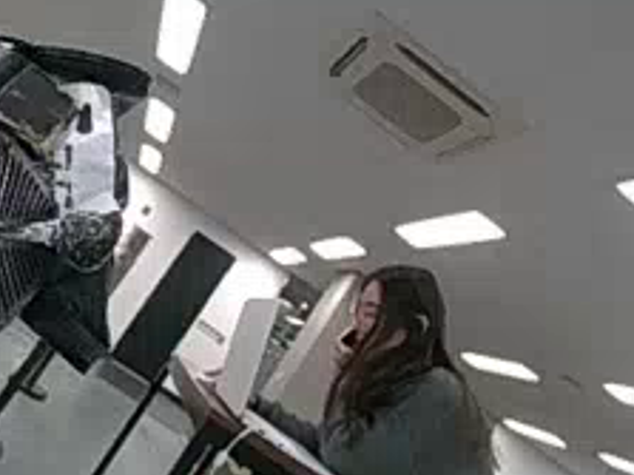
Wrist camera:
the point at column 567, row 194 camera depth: 3452 mm
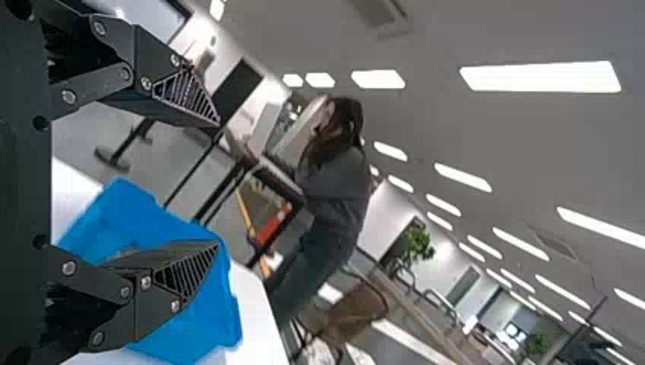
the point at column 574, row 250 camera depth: 4762 mm
